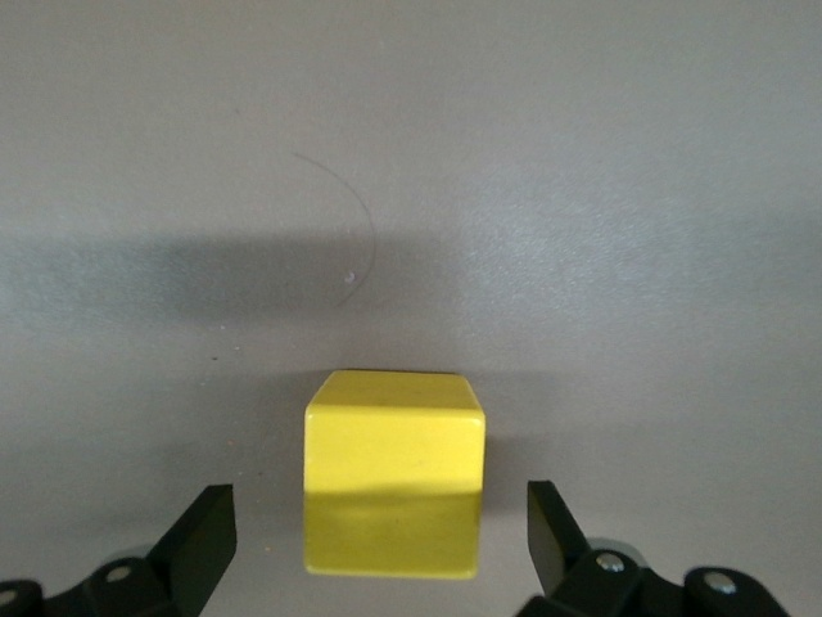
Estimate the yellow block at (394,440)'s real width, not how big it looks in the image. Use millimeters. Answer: Maybe 48 millimeters.
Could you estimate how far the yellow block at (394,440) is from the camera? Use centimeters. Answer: 13.5 centimeters from the camera.
